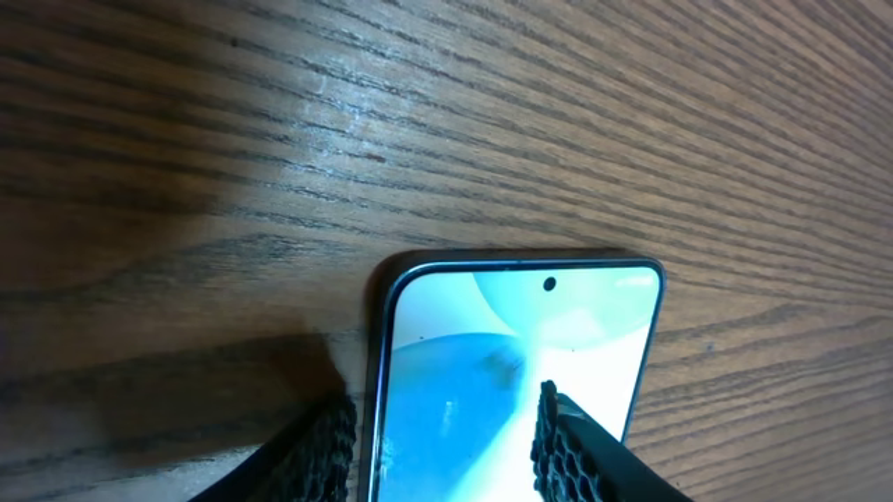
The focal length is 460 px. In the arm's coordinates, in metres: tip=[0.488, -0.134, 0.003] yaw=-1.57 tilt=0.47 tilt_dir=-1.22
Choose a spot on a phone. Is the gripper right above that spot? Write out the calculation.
Phone: at (475, 350)
Going straight down, the gripper lands at: (437, 404)
Gap right in the image ≈ 0.009 m
Gap up in the image ≈ 0.011 m
Image right, in the arm's axes = (cos(yaw), sin(yaw)) = (cos(-1.57), sin(-1.57)) = (0.001, -1.000)
Image up, in the arm's axes = (-sin(yaw), cos(yaw)) = (1.000, 0.001)
Move = gap right × image right + gap up × image up = 0.009 × (0.001, -1.000) + 0.011 × (1.000, 0.001) = (0.011, -0.009) m
Goal = tip + move = (0.488, -0.134) + (0.011, -0.009) = (0.499, -0.143) m
Length of the move = √(0.011² + (-0.009)²) = 0.014 m
Lined up (within 0.02 m)? 0.014 < 0.02, so yes
